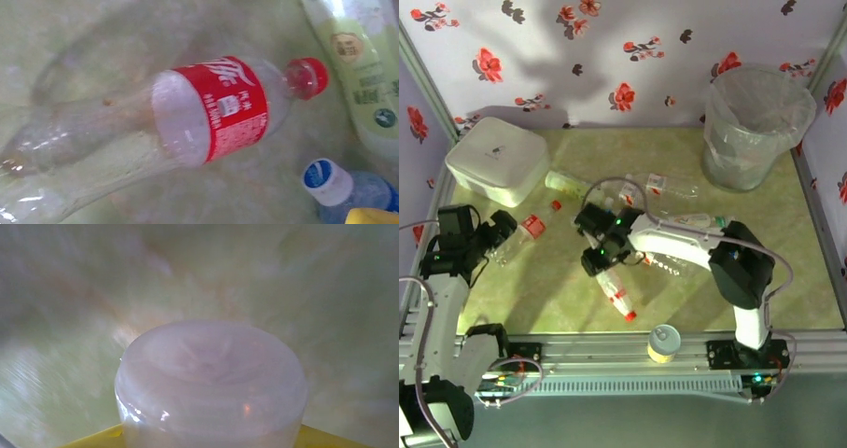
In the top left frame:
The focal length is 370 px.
Ignoring left-right and up-down, how far ahead of the fingers along the gripper's axis is the blue-capped bottle at (328, 182)? Roughly is fine.
13 cm.
How far apart are the jaw tips and the green-labelled bottle at (361, 58)? Roughly is fine.
27 cm.
Is the blue-capped bottle at (328, 182) sitting left or right of the fingertips?
Right.
